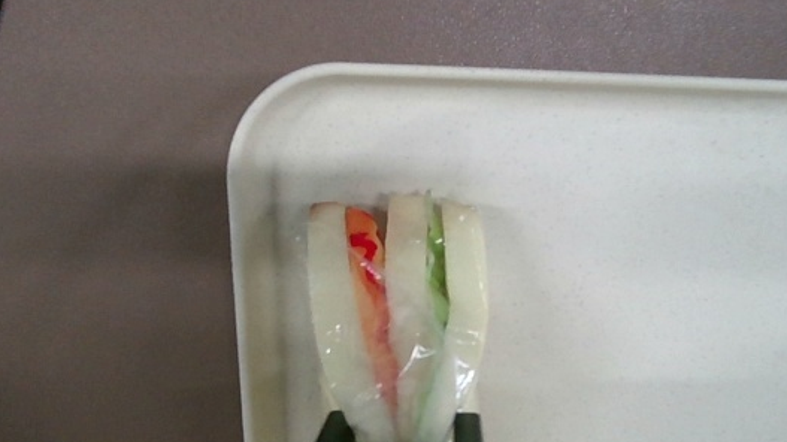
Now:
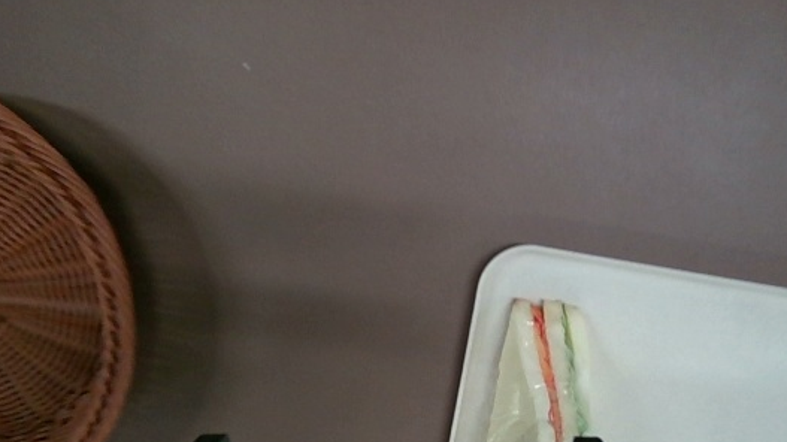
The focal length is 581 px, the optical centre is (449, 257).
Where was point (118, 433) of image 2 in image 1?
out of view
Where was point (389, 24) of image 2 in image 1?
out of view
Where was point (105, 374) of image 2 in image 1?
out of view
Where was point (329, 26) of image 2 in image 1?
out of view
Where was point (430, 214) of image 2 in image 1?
[98, 29]
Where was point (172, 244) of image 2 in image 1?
out of view
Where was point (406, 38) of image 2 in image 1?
out of view
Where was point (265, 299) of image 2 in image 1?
out of view
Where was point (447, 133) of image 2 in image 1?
out of view
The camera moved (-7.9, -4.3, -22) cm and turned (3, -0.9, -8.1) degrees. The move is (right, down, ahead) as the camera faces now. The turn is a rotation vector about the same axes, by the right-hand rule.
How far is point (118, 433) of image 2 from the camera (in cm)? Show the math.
In image 1: out of view, so can't triangulate
Depth: about 42.6 cm
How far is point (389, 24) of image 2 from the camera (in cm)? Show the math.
In image 1: out of view, so can't triangulate
Depth: about 37.2 cm
